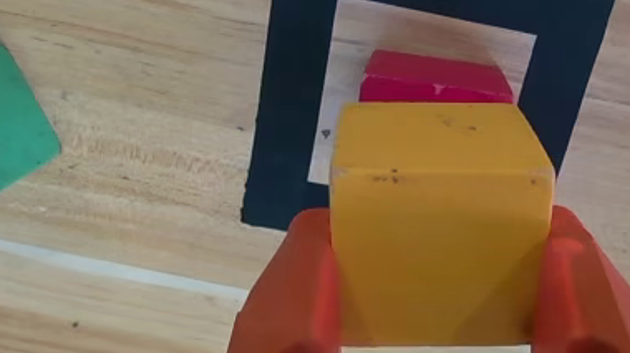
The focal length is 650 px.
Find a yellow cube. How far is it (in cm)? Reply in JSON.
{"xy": [441, 188], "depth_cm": 11.8}
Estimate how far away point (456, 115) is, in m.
0.142
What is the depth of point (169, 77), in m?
0.209
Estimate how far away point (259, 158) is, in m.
0.219
